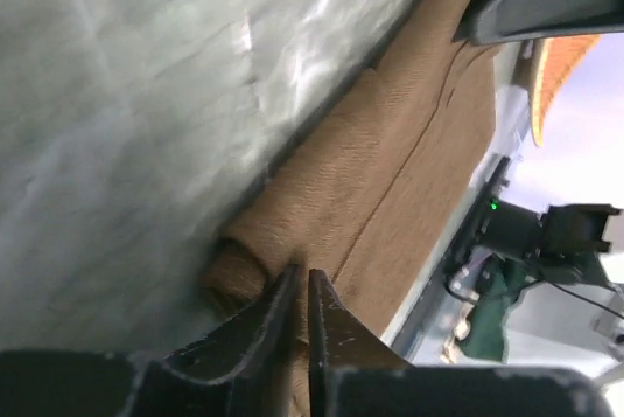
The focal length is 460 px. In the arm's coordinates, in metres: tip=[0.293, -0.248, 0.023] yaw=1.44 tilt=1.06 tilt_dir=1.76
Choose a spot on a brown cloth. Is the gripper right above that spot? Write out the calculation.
Brown cloth: at (308, 222)
Where the gripper would land: (275, 266)
Offset right in the image ≈ 0.001 m
Offset up in the image ≈ 0.021 m
Image right, in the arm's axes = (cos(yaw), sin(yaw)) = (cos(1.44), sin(1.44)) = (0.130, 0.991)
Image up, in the arm's axes = (-sin(yaw), cos(yaw)) = (-0.991, 0.130)
Move = offset right · image right + offset up · image up = 0.001 · (0.130, 0.991) + 0.021 · (-0.991, 0.130) = (-0.021, 0.004) m
Target = tip + move = (0.293, -0.248) + (-0.021, 0.004) = (0.272, -0.244) m
Distance to move = √((-0.021)² + 0.004²) = 0.021 m
Lined up (within 0.02 m)? 0.021 ≥ 0.02, so no
